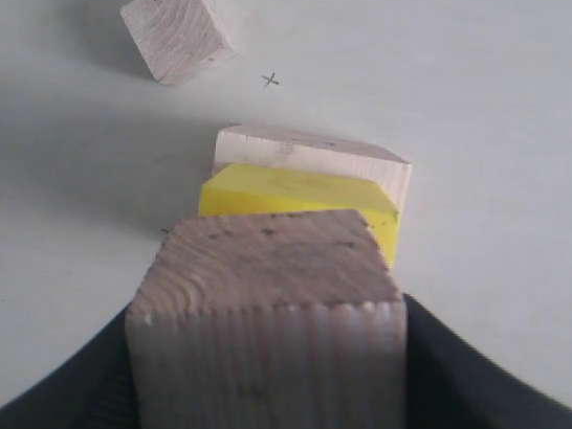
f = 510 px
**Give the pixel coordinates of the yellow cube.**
x=293, y=198

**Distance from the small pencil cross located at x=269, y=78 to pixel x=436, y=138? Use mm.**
97

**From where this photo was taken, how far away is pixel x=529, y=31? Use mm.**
273

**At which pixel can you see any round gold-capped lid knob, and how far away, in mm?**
Not visible.

